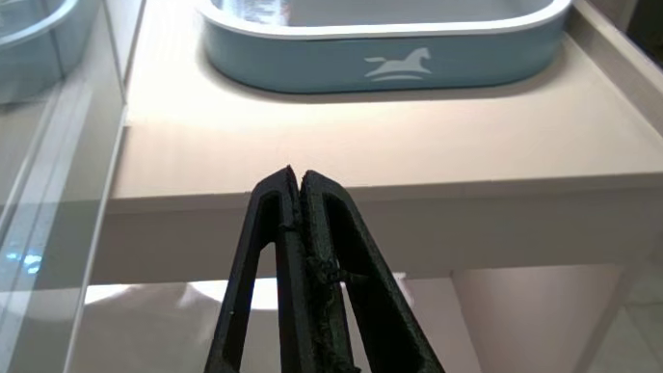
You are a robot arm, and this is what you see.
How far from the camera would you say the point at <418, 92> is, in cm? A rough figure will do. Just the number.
57
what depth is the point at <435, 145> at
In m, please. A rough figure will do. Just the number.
0.51
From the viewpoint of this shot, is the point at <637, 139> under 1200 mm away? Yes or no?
Yes.
